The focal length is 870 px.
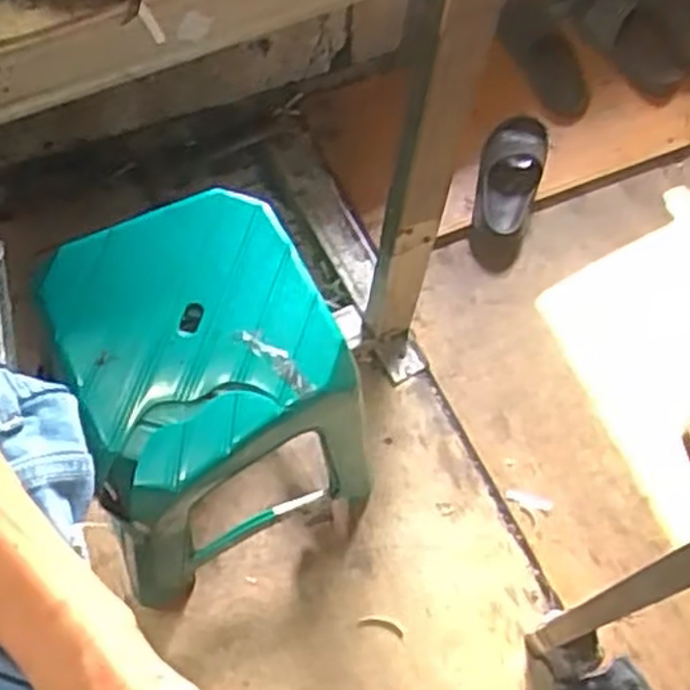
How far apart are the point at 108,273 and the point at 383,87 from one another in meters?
0.805

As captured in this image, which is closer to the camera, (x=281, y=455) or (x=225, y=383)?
(x=225, y=383)

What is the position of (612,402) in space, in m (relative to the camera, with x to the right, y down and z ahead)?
(0.452, 0.097, 1.467)

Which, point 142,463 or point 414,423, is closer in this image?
point 142,463

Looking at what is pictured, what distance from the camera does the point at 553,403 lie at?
1406 mm

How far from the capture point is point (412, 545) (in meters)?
1.304

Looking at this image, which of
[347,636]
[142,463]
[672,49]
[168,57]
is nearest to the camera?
[168,57]

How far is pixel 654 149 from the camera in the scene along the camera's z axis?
1.657m

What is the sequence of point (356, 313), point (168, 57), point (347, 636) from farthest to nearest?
point (356, 313) → point (347, 636) → point (168, 57)

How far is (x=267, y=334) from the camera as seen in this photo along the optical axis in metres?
0.911

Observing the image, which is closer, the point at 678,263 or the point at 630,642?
the point at 630,642

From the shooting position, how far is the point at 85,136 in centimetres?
144.4

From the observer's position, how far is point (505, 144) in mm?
1537

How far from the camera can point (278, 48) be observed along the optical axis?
4.791ft

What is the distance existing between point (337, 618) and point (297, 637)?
0.064 m

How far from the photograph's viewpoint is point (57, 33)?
1.945 ft

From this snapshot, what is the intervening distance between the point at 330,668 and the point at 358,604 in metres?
0.098

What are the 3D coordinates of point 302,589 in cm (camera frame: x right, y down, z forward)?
(-6.2, 35.9, 125.8)

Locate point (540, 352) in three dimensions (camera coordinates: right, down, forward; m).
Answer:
(0.322, 0.014, 1.432)

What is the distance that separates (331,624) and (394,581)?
113 mm

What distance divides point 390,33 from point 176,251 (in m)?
0.732

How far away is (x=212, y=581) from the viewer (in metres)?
1.237

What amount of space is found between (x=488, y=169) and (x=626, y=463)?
0.551m
